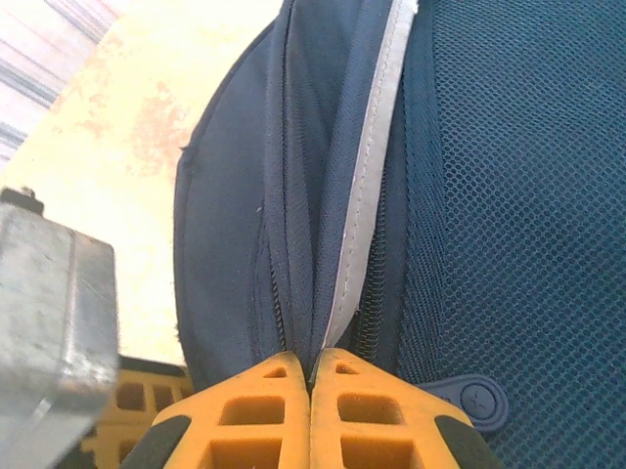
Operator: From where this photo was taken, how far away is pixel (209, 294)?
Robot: Approximately 12.8cm.
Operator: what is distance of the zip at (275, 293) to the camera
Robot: Around 10.4cm.
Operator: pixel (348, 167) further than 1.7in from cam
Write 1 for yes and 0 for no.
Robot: 1
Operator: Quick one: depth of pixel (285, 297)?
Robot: Pixel (285, 297) sits about 9.6cm away.
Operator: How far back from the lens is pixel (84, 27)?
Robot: Maybe 51.3cm.
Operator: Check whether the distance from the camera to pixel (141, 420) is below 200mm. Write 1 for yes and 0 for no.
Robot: 1
